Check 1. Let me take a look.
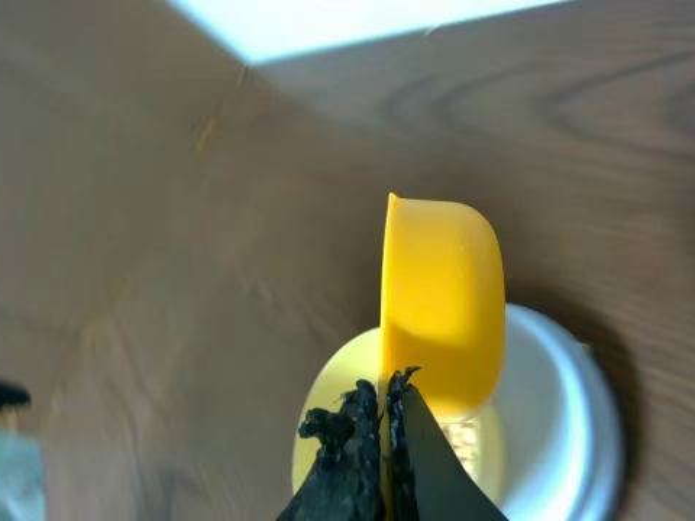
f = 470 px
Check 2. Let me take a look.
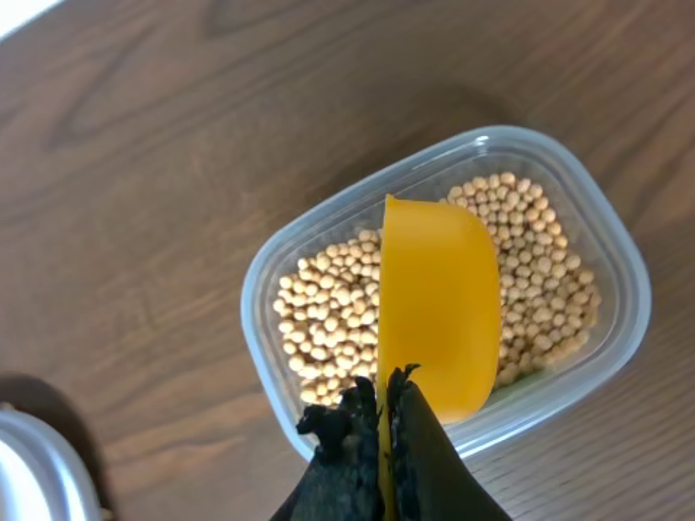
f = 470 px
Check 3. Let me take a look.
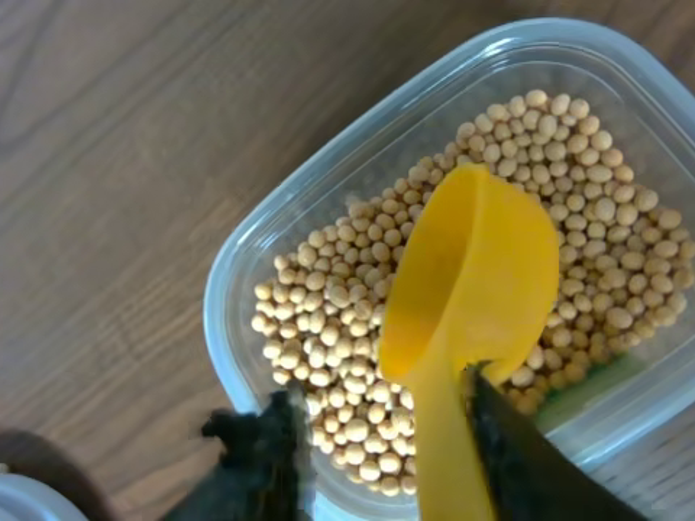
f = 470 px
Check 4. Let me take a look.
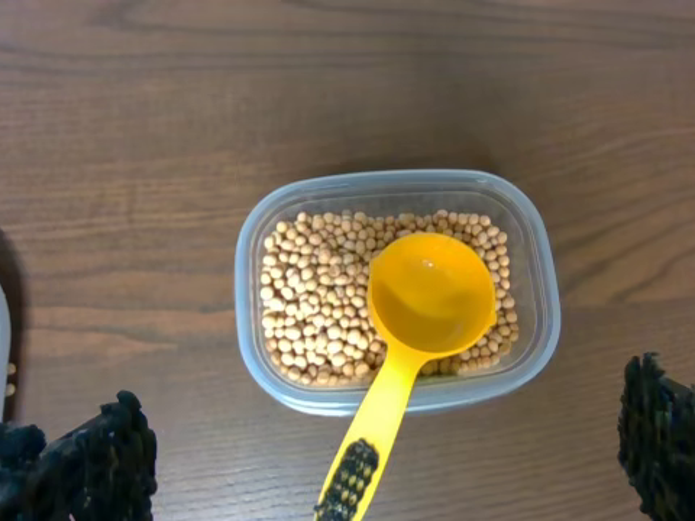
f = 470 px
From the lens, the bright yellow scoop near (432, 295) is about 0.25 metres away.
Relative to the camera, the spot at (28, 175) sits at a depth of 0.32 metres.
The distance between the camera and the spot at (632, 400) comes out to 0.08 metres.
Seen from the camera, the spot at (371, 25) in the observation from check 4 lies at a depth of 0.36 metres.
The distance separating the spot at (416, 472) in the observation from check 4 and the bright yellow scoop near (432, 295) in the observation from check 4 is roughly 0.12 metres.
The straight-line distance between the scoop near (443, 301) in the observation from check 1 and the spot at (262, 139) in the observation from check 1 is 0.66 metres.
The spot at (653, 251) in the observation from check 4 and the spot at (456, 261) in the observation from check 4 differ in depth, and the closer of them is the spot at (456, 261) in the observation from check 4.
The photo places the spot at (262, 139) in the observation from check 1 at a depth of 0.72 metres.
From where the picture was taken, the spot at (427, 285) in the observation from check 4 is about 0.25 metres away.
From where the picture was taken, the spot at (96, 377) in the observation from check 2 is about 0.30 metres away.
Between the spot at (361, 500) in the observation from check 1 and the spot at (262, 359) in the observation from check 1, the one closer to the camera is the spot at (361, 500) in the observation from check 1.
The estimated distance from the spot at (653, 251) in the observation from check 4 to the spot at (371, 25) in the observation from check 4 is 0.27 metres.
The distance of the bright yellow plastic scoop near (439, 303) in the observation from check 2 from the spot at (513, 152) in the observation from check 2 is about 0.13 metres.
